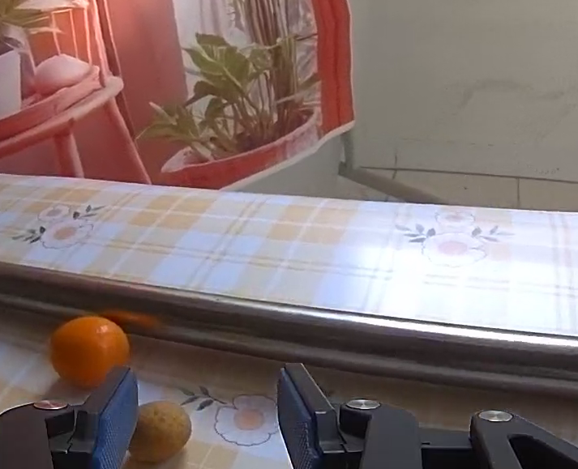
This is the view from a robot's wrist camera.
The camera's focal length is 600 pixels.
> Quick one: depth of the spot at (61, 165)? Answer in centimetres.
About 82.1 centimetres from the camera.
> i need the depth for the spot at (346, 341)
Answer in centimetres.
Somewhere near 26.6 centimetres.
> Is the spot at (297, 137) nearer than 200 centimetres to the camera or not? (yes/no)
yes
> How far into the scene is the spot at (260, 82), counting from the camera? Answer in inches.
Close to 40.6 inches.
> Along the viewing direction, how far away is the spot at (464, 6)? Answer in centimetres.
Somewhere near 117.3 centimetres.
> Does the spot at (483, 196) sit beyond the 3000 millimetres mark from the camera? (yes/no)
no
